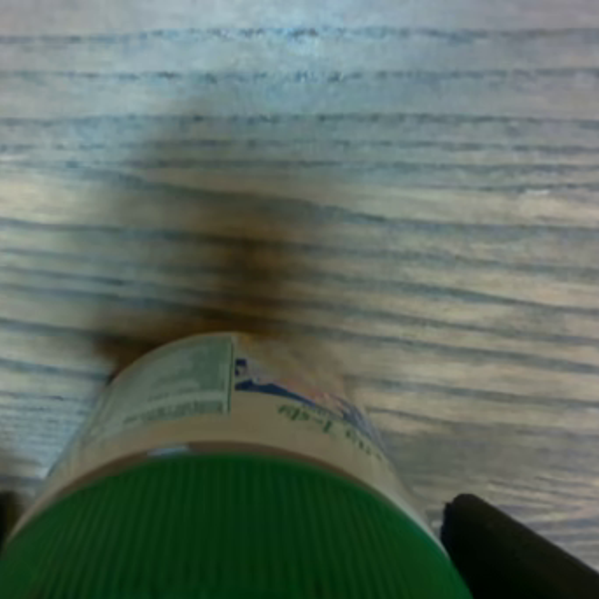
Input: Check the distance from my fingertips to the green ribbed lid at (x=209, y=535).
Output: 39 millimeters
